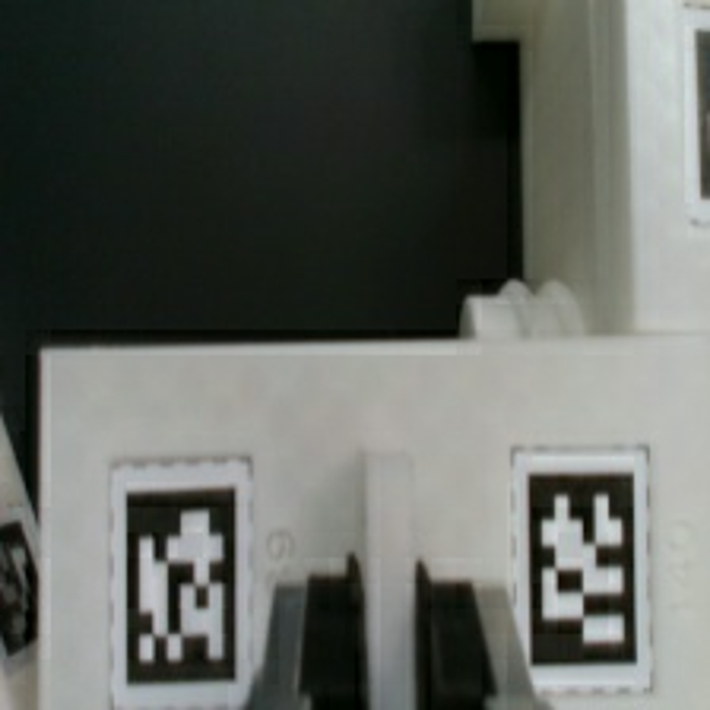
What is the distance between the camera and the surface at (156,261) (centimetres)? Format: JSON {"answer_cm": 15.4}
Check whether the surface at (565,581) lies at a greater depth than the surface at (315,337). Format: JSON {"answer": false}
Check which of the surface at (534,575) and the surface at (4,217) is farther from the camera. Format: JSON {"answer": "surface at (4,217)"}
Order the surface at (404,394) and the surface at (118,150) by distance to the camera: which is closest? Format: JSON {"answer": "surface at (404,394)"}
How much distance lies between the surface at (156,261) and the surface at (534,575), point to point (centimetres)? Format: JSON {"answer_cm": 11.8}
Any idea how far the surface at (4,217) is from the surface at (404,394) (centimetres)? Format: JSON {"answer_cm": 12.9}
